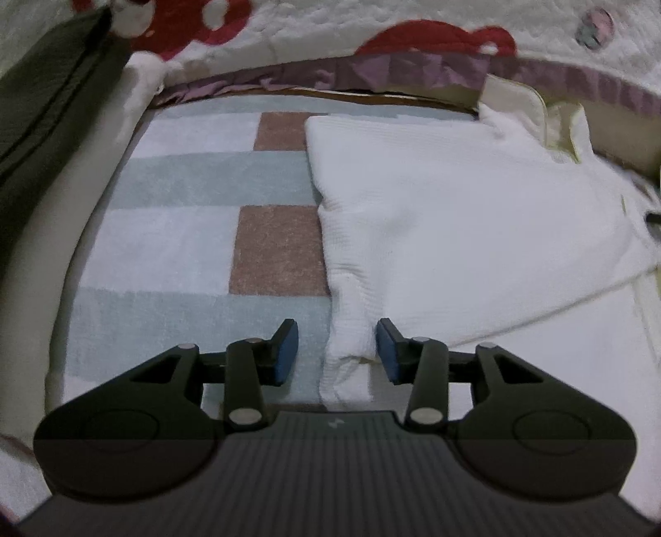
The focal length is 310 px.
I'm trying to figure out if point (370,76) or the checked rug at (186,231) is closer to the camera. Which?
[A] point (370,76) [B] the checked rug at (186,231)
[B]
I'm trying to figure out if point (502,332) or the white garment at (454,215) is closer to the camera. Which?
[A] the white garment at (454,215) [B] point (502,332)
[B]
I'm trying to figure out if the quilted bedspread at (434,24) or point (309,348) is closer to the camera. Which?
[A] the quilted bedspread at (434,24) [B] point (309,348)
[B]
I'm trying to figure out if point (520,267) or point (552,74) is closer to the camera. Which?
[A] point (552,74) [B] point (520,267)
[B]
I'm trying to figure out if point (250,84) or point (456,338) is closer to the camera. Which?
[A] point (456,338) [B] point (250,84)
[A]
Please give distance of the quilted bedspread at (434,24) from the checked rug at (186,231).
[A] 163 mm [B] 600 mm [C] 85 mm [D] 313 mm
[D]
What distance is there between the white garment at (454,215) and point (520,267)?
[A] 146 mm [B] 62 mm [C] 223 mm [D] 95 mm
[B]
